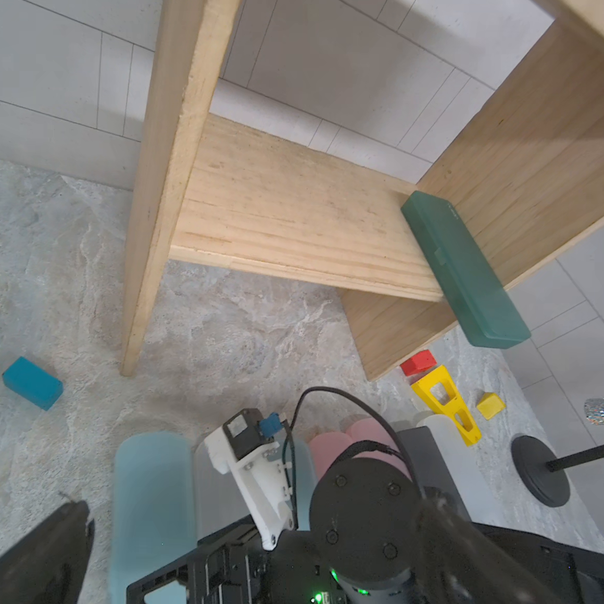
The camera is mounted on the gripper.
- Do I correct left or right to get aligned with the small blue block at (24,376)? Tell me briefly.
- In this image, the small blue block at (24,376) sits on the gripper's left.
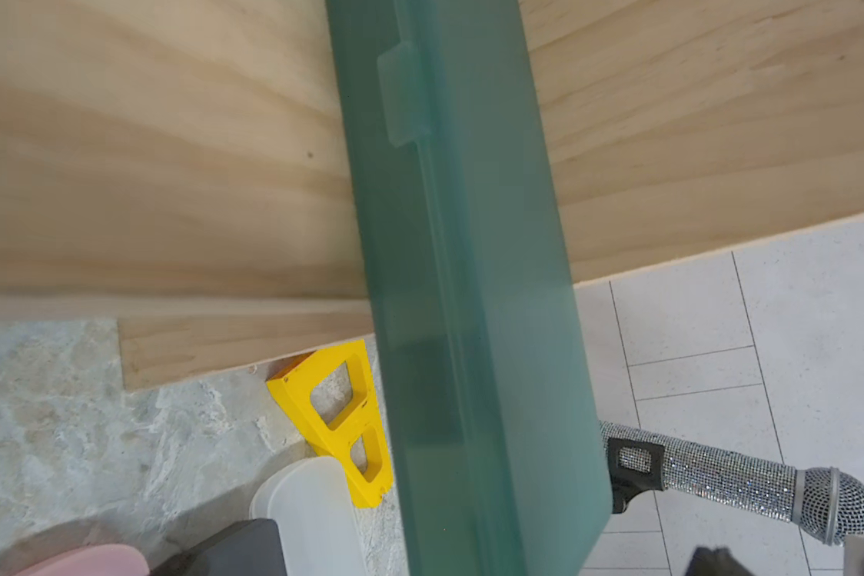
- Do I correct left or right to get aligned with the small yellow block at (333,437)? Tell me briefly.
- In this image, the small yellow block at (333,437) sits on the gripper's left.
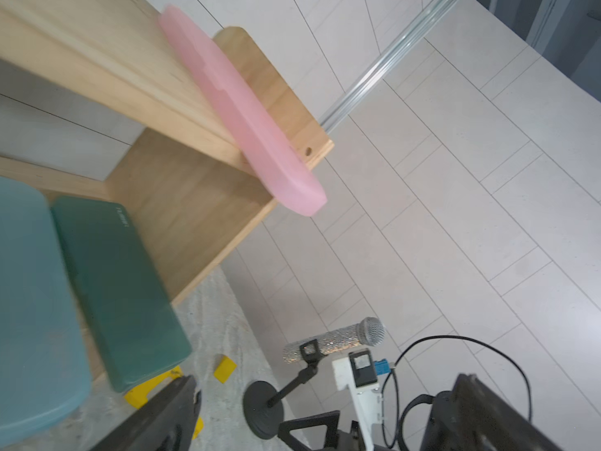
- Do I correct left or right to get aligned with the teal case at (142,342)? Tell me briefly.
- In this image, the teal case at (142,342) sits on the gripper's left.
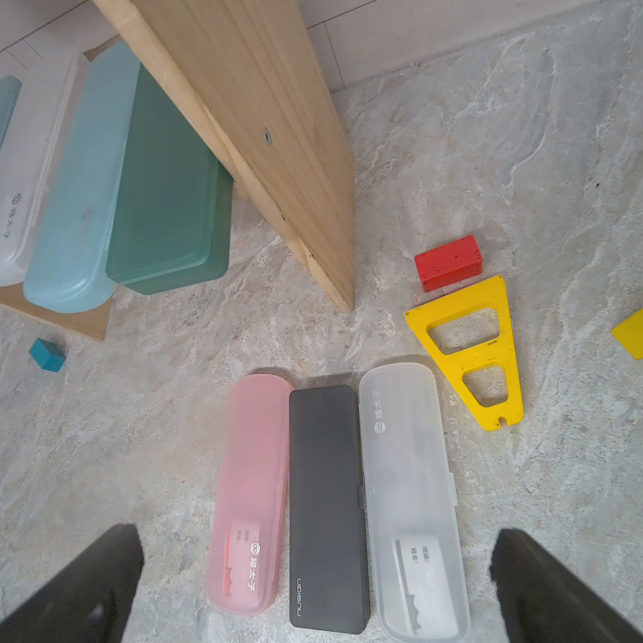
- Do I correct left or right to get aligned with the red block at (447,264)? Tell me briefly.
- In this image, the red block at (447,264) sits on the gripper's right.
